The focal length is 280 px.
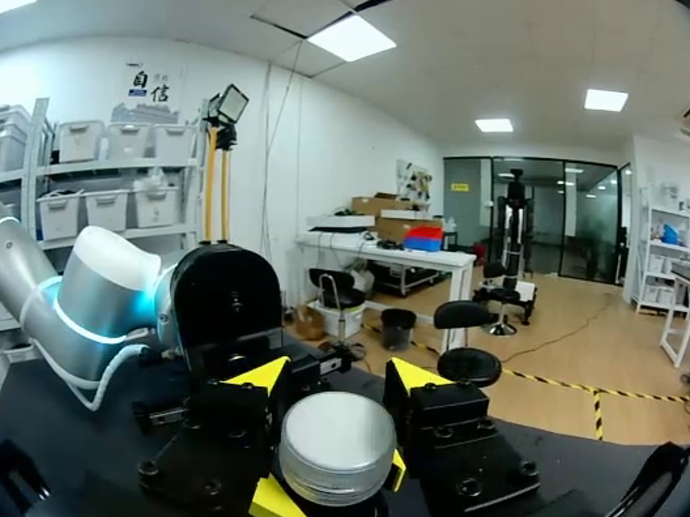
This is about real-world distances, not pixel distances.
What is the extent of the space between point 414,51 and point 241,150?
74.88 inches

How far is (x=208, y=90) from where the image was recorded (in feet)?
6.036

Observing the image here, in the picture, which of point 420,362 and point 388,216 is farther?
point 388,216

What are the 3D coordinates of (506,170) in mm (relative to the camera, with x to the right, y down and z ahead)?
(3180, -1763, 4575)

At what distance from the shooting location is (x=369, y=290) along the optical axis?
3149 millimetres

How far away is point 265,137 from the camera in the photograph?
2.353 meters

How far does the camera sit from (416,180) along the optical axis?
452.3cm

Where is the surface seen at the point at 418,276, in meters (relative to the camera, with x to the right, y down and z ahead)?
(0.940, 0.221, 3.422)

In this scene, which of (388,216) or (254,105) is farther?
(388,216)

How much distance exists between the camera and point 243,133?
2.175 meters

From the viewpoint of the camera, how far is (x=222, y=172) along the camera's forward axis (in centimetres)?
179.5

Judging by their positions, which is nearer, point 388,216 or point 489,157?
point 388,216

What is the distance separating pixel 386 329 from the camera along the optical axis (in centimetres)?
199.7

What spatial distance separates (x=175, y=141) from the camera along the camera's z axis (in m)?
1.369

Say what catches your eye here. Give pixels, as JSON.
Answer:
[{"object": "silvery cap", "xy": [336, 438]}]

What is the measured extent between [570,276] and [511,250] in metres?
2.892

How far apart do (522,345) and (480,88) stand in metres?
2.878

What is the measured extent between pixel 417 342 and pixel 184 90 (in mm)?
2849
